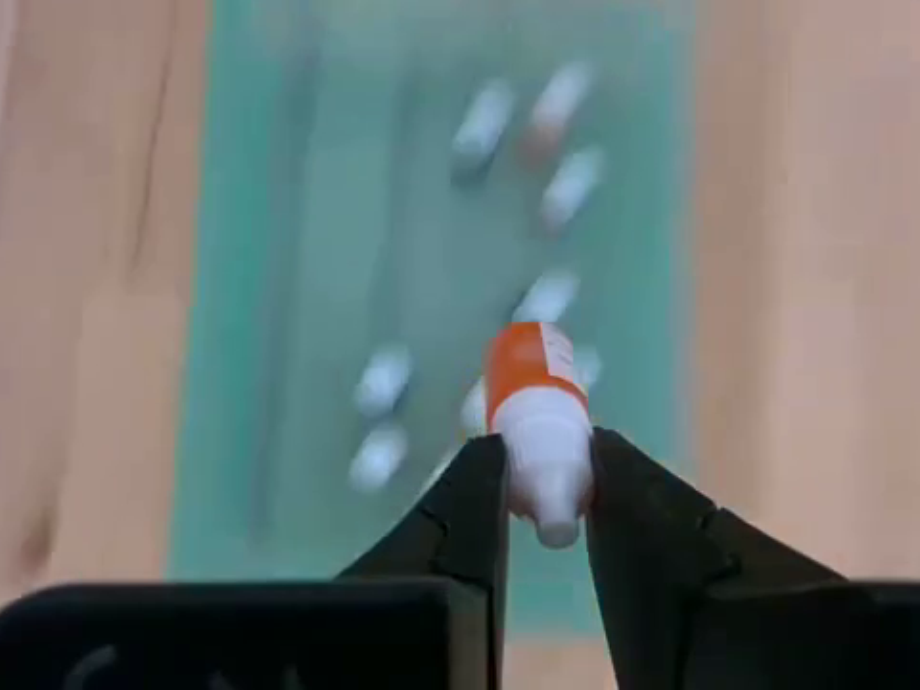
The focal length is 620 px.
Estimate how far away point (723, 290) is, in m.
0.30
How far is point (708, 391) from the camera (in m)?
0.29
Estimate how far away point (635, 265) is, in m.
0.30
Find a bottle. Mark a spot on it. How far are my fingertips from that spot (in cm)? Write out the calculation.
Where the fingertips would meet: at (544, 453), depth ≈ 10.9 cm
Bottle: at (533, 391), depth ≈ 8.8 cm
Ahead = object depth - fingertip depth = 8.8 - 10.9 = -2.1 cm
Right of the fingertips ≈ -0.4 cm
Down from the fingertips ≈ -1.2 cm
Total distance = √(ahead² + right² + down²) = √((-2.1)² + (-0.4)² + (-1.2)²) = 2.5 cm
